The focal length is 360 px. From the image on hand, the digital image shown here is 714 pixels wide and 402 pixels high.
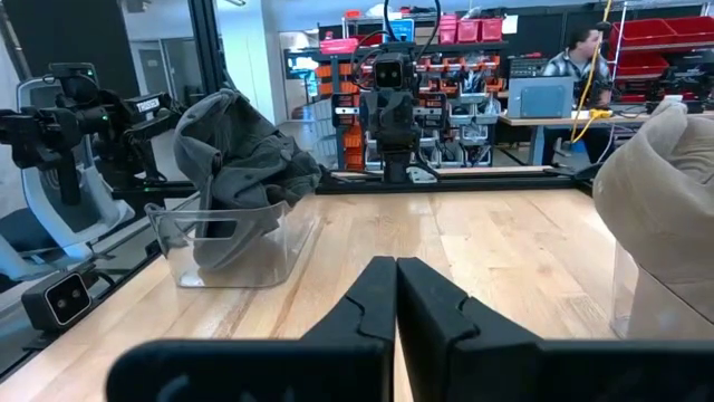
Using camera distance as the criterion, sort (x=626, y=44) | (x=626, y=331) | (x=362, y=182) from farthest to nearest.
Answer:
(x=626, y=44) → (x=362, y=182) → (x=626, y=331)

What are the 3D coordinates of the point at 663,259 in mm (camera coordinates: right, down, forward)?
(201, 36, 237)

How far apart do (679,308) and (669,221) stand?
0.269 feet

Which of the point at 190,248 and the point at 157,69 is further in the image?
the point at 157,69

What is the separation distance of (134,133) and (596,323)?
73.6cm

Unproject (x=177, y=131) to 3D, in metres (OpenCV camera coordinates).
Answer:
(-0.196, -0.079, 0.387)

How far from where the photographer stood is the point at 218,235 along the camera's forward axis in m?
0.413

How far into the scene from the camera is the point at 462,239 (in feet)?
1.793

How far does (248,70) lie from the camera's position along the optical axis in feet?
12.461

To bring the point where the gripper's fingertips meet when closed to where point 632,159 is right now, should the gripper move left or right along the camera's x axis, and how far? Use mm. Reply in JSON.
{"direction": "right", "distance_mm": 171}

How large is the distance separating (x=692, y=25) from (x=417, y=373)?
14.185 feet

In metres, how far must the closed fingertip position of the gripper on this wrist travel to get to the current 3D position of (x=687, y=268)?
0.235

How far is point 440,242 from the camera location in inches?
21.33

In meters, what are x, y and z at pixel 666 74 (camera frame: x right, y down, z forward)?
(2.601, -1.105, 3.042)

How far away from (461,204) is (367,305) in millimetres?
643

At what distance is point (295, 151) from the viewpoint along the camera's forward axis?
547 millimetres

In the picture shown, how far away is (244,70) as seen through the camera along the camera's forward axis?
3797 millimetres

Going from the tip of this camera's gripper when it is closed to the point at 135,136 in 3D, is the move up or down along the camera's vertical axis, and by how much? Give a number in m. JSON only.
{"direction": "up", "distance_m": 0.140}

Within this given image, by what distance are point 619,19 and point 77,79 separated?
12.939ft

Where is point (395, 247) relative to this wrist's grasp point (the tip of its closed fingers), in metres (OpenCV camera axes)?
(0.041, 0.044, 0.424)

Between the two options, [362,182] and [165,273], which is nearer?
[165,273]

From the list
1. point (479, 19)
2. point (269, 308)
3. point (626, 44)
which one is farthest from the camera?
point (626, 44)

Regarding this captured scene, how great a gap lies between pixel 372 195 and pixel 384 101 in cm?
23.6

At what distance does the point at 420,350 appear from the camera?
0.078 metres

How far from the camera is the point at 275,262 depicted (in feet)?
1.462

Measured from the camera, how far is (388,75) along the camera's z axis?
576mm

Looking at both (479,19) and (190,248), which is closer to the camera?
(190,248)
